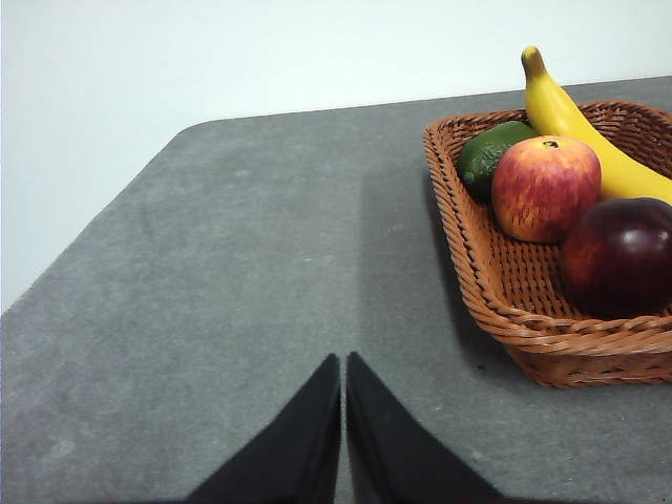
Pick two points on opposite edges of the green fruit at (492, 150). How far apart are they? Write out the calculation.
Real span ≈ 7.1 cm
Endpoints: (467, 189), (512, 120)
Apparent span = sqrt((512 - 467)^2 + (189 - 120)^2) = 82 px
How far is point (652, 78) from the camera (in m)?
0.671
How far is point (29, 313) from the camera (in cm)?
35.7
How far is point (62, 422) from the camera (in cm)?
26.7
